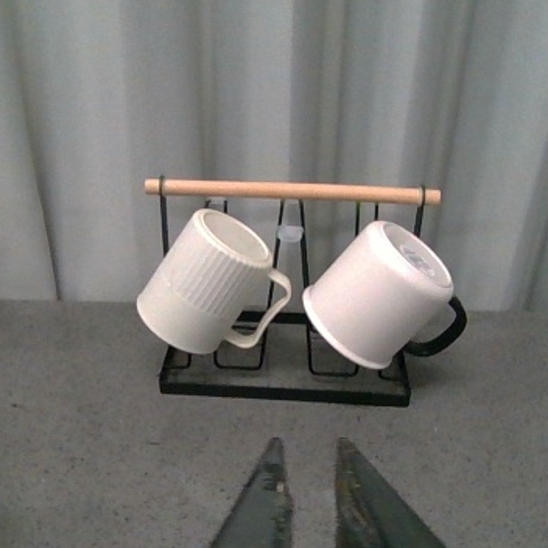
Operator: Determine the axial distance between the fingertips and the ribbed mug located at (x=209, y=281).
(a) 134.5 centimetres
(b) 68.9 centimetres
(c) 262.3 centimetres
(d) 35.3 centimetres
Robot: d
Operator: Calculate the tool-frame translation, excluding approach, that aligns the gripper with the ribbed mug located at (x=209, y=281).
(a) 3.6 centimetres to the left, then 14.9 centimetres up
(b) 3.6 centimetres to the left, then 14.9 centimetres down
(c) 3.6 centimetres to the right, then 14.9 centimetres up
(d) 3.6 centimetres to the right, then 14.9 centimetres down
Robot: b
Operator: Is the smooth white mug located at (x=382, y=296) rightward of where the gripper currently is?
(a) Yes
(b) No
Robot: a
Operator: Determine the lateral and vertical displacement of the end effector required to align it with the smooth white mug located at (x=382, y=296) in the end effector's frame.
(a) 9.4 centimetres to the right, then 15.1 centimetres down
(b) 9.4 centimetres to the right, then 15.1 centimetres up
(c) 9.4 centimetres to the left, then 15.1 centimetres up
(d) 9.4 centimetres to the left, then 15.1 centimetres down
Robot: a
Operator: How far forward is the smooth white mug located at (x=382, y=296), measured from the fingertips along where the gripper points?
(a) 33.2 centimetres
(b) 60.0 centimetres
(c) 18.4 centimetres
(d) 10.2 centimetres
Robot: a
